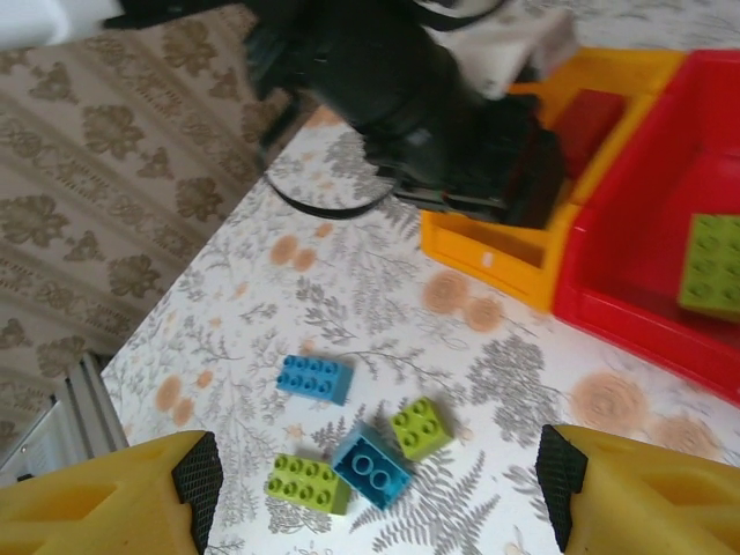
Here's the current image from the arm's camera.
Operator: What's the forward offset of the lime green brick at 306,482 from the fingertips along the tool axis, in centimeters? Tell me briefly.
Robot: Approximately 16.9 cm.
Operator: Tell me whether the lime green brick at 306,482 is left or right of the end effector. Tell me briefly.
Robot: Left!
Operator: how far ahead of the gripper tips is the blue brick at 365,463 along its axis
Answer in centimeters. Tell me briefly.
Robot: About 16.1 cm along the axis.
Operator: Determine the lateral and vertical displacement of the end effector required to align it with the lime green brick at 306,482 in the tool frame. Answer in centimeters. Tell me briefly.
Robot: Shift 4.9 cm to the left and 20.8 cm down.
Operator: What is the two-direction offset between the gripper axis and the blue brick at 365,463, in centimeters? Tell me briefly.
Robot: Move 0.5 cm to the left and 17.9 cm down.
